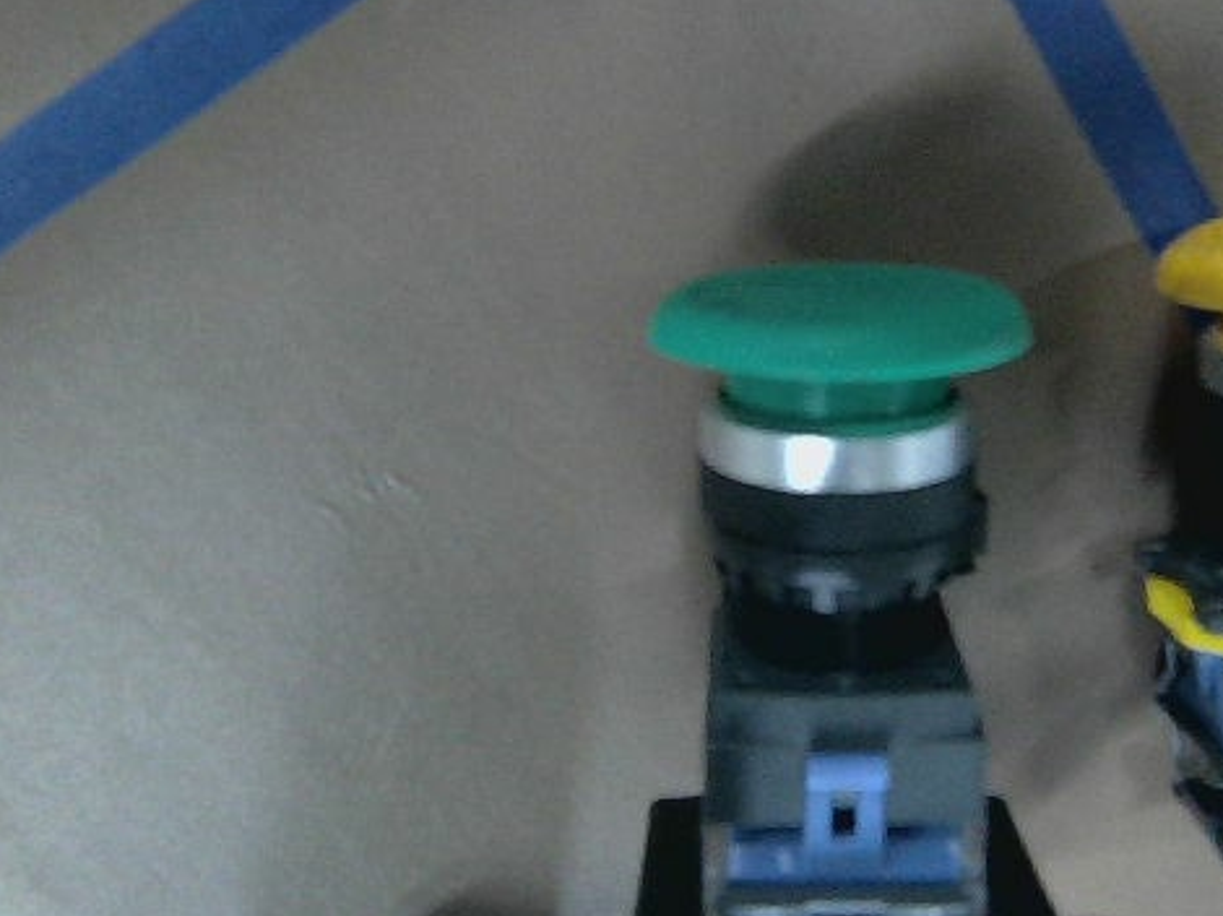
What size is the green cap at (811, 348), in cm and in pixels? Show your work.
True size ≈ 3.8 cm
Endpoints: (657, 348), (1023, 348)
Size in the image = 1023 - 657 = 366 px
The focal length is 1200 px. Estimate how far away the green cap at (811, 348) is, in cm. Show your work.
Depth = focal length × true size / size in the image = 1200 × 3.8 / 366 = 12.5 cm
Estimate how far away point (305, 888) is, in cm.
16.1
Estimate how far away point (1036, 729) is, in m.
0.165
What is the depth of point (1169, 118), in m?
0.149
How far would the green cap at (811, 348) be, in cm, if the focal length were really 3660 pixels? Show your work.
Depth = focal length × true size / size in the image = 3660 × 3.8 / 366 = 38.0 cm
